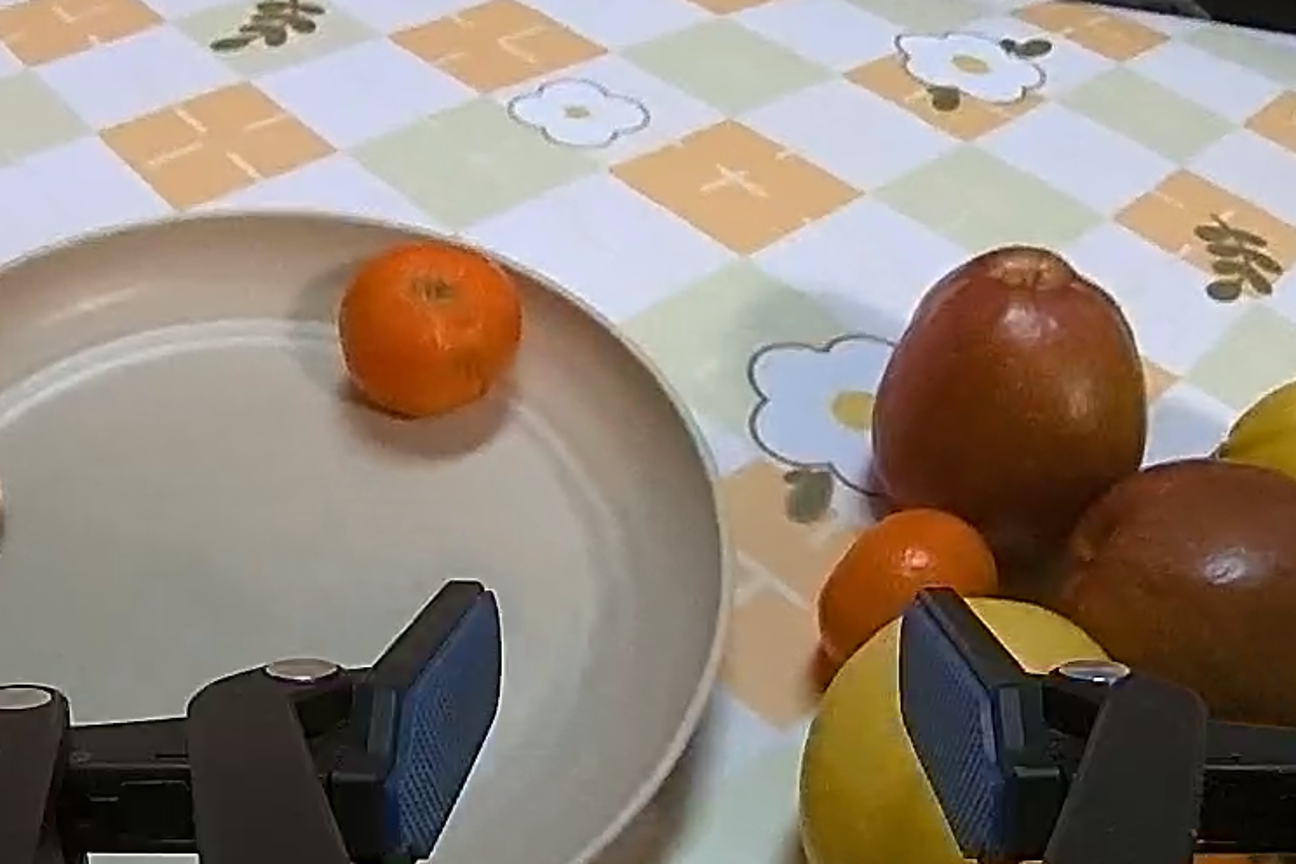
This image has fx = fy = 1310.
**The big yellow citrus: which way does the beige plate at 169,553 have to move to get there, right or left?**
right

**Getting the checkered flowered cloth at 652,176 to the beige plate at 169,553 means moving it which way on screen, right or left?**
left

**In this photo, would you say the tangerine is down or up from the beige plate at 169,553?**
up

